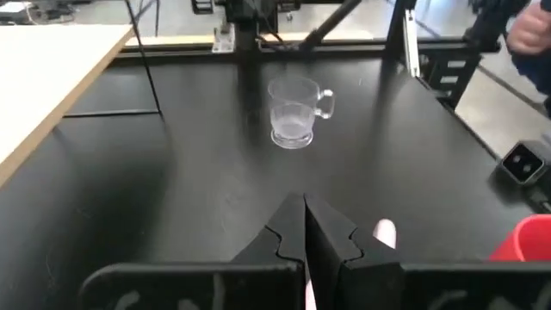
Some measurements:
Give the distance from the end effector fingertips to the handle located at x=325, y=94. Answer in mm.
314 millimetres from the fingertips.
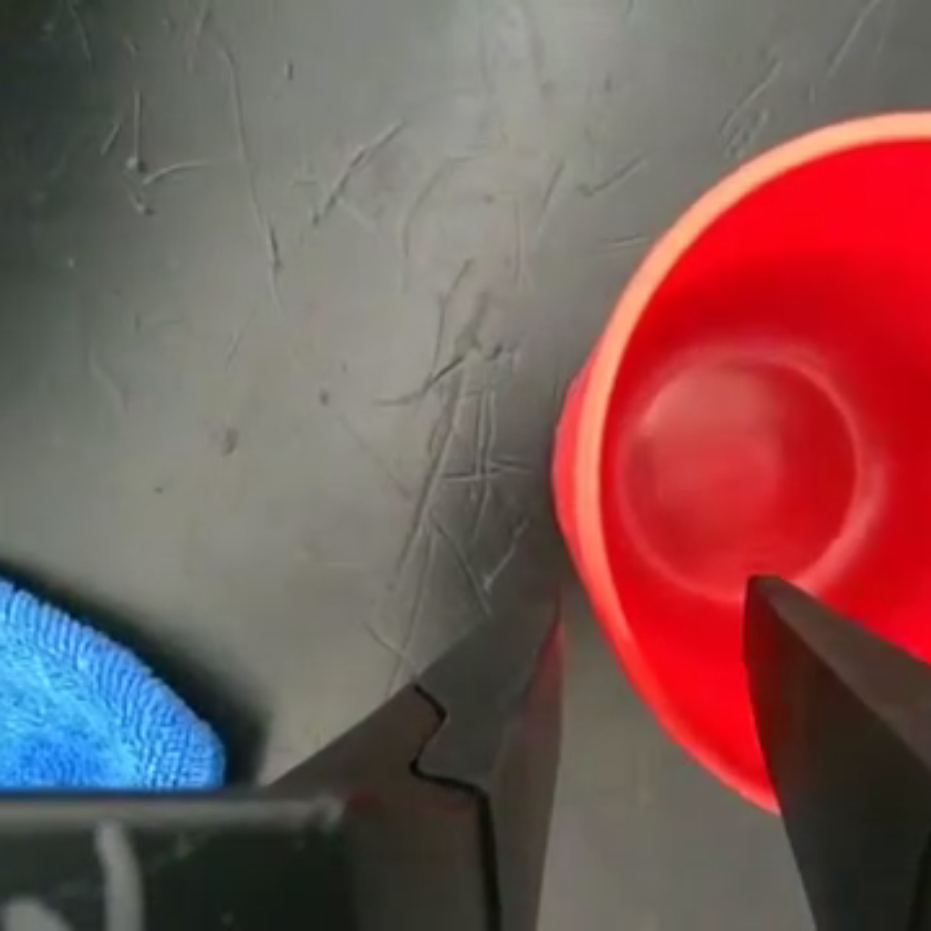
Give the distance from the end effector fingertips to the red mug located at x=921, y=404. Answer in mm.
75 millimetres from the fingertips.
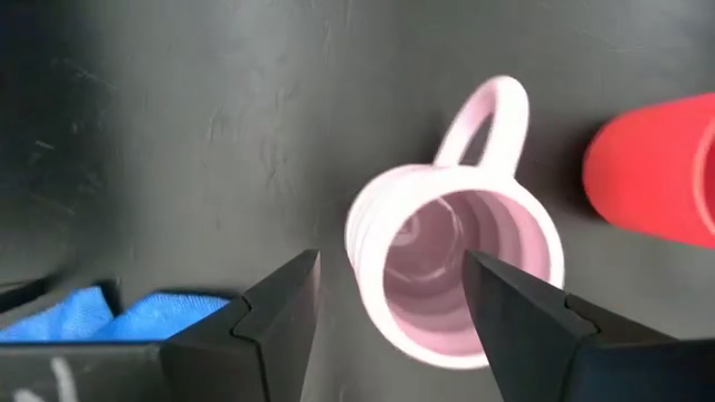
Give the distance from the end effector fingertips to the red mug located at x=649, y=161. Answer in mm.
172 millimetres from the fingertips.
